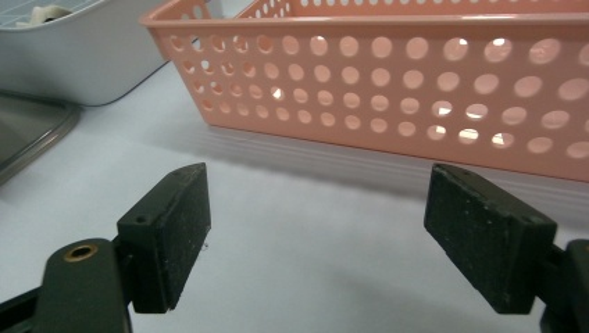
<question>Given the spot at (195,140) and the pink basket at (418,77), return the one farther from the camera. Use a full sentence.</question>
<answer>In terms of distance to the camera, between the spot at (195,140) and the pink basket at (418,77) the larger belongs to the spot at (195,140).</answer>
<question>Give the 3D distance separating the spot at (195,140) and the pink basket at (418,77). Answer in metres. Use a full sentence.</question>
<answer>Measured in 3D, the distance from the spot at (195,140) to the pink basket at (418,77) is 0.160 m.</answer>
<question>Can you tell how far the spot at (477,211) is from the camera (metres)? Use a full sentence.</question>
<answer>Along the camera's viewing axis, the spot at (477,211) is 0.076 m out.</answer>
<question>Please report the distance between the lens and the spot at (110,225). Answer in metres. Use a full sentence.</question>
<answer>The spot at (110,225) sits 0.182 m from the camera.</answer>
<question>Please report the distance between the lens and the spot at (368,203). Answer in metres. Use a full sentence.</question>
<answer>Measured from the camera, the spot at (368,203) is 0.161 m away.</answer>
<question>dist the spot at (368,203) to the spot at (79,247) (metres)? Use a full sentence.</question>
<answer>The estimated distance from the spot at (79,247) to the spot at (368,203) is 0.130 m.</answer>
<question>Estimate the camera's range to the spot at (448,63). Answer in metres. Use a full sentence.</question>
<answer>The camera is separated from the spot at (448,63) by 0.129 m.</answer>
